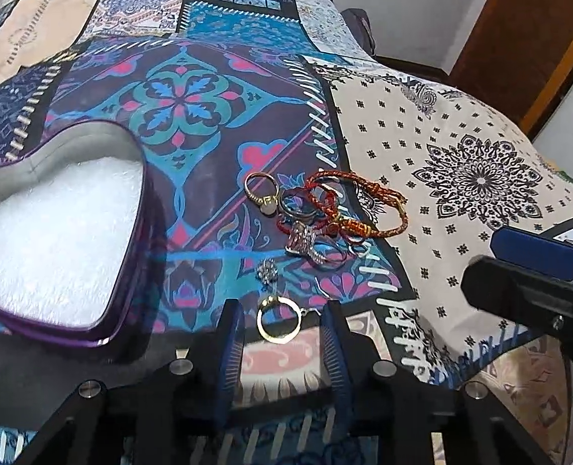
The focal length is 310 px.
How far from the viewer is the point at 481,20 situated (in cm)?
132.5

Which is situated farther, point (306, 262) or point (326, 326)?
point (306, 262)

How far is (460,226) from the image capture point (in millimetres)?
178

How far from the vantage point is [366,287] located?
141 mm

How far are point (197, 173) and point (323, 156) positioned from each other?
7.9 cm

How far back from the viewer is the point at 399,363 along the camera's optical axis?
0.118 meters

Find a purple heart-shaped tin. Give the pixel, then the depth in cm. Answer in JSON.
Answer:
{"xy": [46, 238], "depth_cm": 9.2}

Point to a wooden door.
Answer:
(534,10)

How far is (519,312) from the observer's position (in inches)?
3.09

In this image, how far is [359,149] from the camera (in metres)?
0.203

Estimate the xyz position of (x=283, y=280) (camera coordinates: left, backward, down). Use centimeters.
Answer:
(0.1, -13.8, 2.2)

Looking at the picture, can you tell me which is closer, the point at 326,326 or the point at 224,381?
the point at 224,381

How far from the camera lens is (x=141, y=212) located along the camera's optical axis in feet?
0.325

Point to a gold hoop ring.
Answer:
(279, 321)

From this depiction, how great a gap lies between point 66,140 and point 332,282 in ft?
0.473

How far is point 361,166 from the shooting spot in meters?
0.199

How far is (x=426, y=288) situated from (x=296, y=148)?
0.366 feet

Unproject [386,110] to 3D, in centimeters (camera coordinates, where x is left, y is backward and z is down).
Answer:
(-8.2, -22.9, -9.9)

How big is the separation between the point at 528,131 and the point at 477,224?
3.540 ft

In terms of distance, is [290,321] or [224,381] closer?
[224,381]
